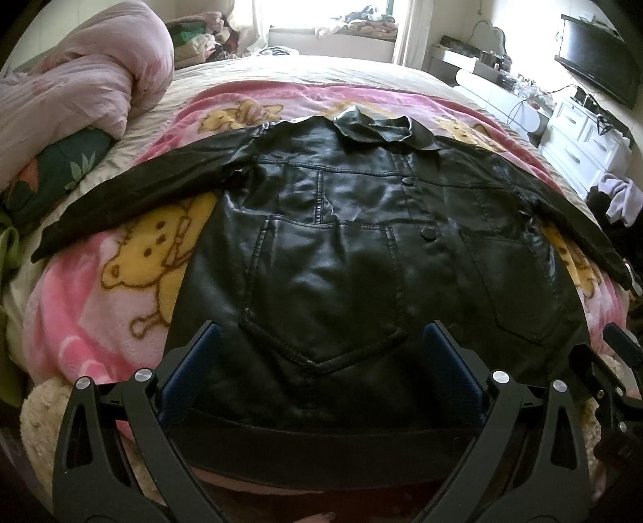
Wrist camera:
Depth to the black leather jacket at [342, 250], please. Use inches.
Maybe 8.8 inches.
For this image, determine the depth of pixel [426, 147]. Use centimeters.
Its depth is about 38.2 centimeters.
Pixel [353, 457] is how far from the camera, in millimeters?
I'd estimate 121 millimeters.
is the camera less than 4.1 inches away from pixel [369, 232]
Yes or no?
No.
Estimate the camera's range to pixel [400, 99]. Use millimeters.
It's about 613 millimeters away.
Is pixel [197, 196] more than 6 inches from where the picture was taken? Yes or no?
Yes.
